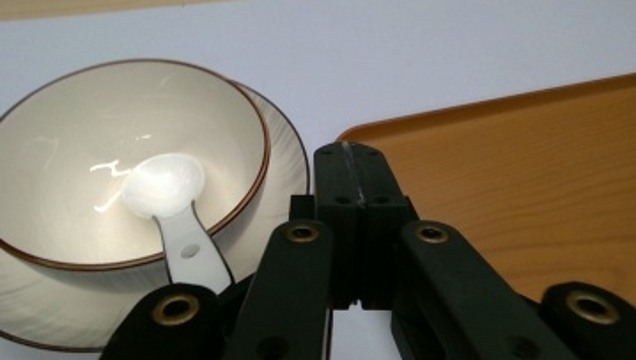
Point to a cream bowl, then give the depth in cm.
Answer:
(59, 167), 18.0 cm

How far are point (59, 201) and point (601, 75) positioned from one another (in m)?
0.43

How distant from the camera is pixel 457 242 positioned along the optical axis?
0.07 meters

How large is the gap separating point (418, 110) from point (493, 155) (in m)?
0.06

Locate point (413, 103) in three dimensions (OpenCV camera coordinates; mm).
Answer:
(75, -60, 300)

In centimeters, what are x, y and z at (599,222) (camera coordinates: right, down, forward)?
(17.9, 2.7, 24.1)

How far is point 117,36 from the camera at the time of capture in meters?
0.32

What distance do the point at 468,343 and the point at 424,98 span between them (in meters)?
0.28

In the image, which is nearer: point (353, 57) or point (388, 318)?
point (388, 318)

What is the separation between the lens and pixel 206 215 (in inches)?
7.60

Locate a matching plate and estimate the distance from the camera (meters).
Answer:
(287,149), 0.228 meters

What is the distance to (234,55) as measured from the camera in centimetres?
31.4

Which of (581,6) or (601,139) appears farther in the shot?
(581,6)

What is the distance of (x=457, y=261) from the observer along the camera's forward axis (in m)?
0.07

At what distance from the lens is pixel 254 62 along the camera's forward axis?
31.0cm

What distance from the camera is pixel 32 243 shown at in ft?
0.49

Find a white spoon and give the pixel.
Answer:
(165,194)

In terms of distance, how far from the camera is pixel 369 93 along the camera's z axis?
0.30 metres

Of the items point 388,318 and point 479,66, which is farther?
point 479,66

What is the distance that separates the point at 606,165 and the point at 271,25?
29.1 cm
